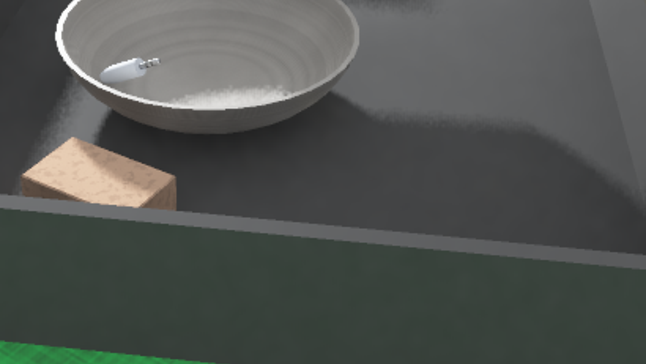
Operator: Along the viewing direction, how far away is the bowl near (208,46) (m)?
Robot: 0.699 metres
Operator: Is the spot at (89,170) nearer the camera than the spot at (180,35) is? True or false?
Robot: true
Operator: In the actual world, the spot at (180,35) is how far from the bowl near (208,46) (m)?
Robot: 0.019 metres
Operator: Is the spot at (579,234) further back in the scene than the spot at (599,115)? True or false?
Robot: false
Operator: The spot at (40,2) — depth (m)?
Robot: 0.743 metres
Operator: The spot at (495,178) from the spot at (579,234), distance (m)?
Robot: 0.057 metres
